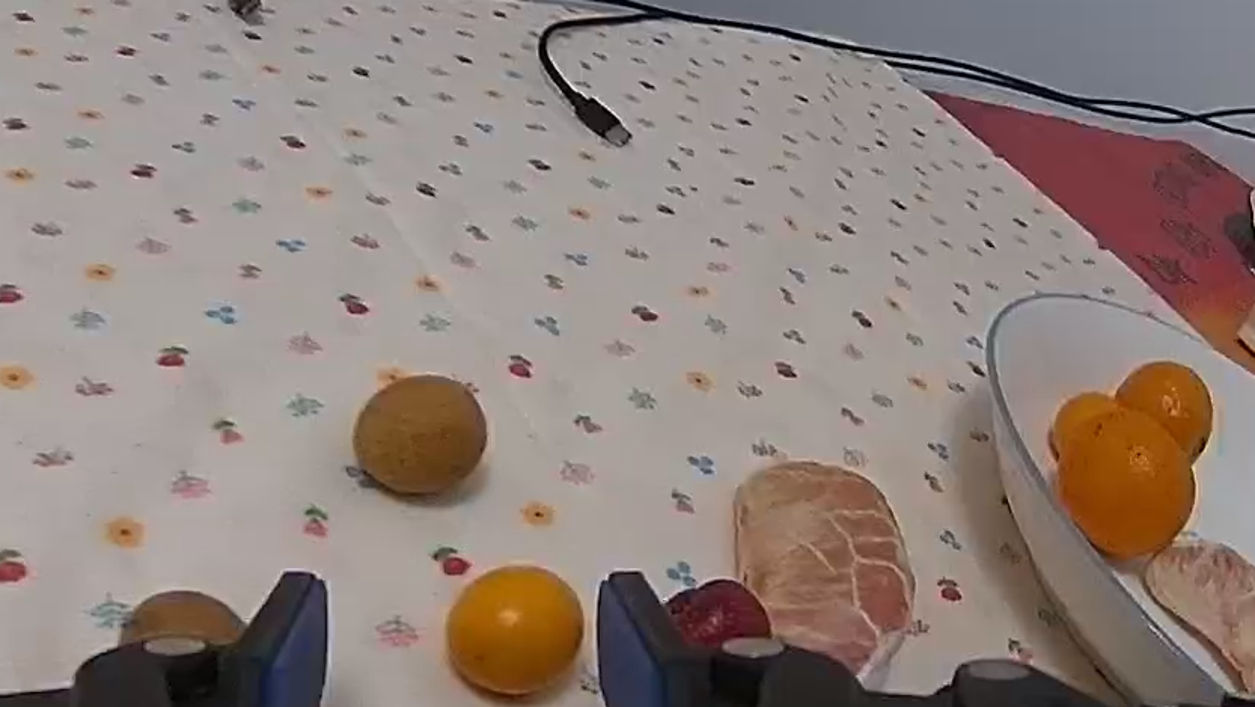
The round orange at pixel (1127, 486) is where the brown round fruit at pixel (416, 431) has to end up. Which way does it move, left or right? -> Right.
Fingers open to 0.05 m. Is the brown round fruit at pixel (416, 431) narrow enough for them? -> Yes.
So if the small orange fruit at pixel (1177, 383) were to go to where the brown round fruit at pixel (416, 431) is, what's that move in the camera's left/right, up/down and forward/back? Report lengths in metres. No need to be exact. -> Left: 0.24 m, down: 0.00 m, back: 0.08 m.
